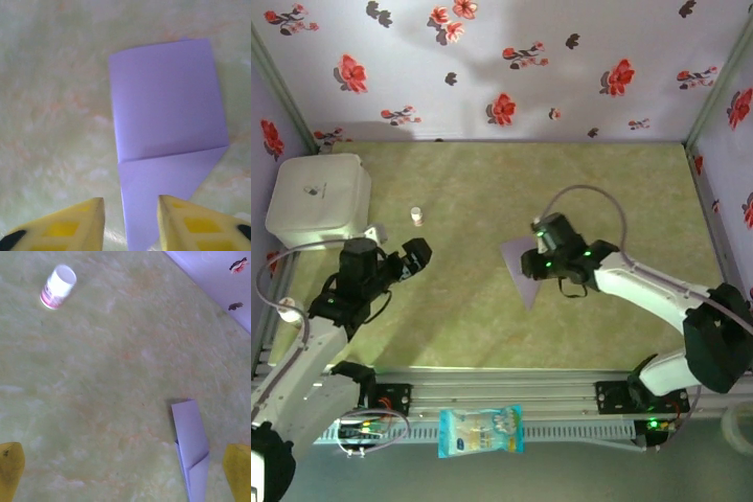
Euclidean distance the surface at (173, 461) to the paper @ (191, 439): 2.2 inches.
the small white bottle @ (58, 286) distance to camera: 9.1 inches.
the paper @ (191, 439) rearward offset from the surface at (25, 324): 4.7 inches.
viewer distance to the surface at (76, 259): 12.4 inches.
